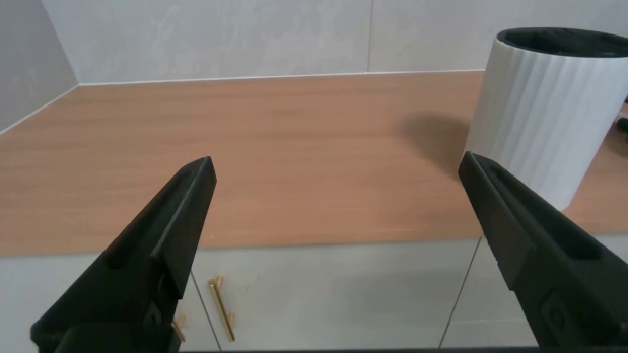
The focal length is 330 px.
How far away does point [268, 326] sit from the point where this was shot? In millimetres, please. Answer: 541 mm
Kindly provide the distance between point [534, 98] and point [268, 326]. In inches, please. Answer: 19.4 in
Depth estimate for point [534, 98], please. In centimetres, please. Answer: 36.0 cm
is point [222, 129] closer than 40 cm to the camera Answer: No
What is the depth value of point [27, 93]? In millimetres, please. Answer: 720 mm
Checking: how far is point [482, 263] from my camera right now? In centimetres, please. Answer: 46.7 cm
